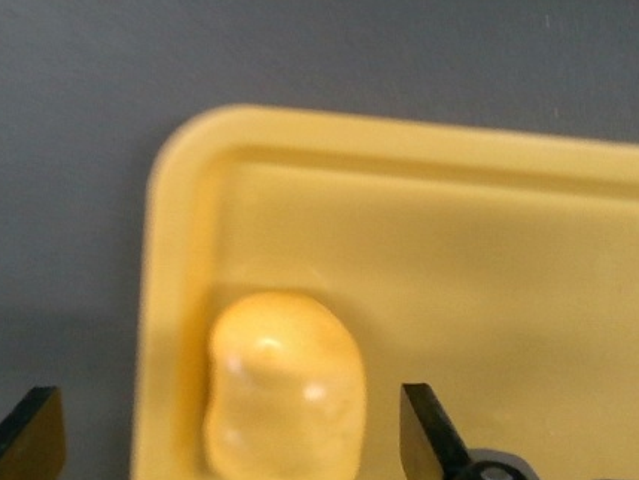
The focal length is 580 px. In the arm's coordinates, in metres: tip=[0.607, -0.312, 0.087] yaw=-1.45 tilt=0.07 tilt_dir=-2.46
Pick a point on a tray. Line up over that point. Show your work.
Tray: at (548, 279)
Spot straight below the gripper: (236, 360)
Error right in the image ≈ 0.131 m
Error up in the image ≈ 0.017 m
Image right, in the arm's axes = (cos(yaw), sin(yaw)) = (cos(-1.45), sin(-1.45)) = (0.121, -0.993)
Image up, in the arm's axes = (-sin(yaw), cos(yaw)) = (0.993, 0.121)
Move = error right × image right + error up × image up = 0.131 × (0.121, -0.993) + 0.017 × (0.993, 0.121) = (0.033, -0.128) m
Target = tip + move = (0.607, -0.312) + (0.033, -0.128) = (0.640, -0.440) m
Distance to move = √(0.033² + (-0.128)²) = 0.132 m
Lined up before moving (within 0.02 m)? 0.132 ≥ 0.02, so no
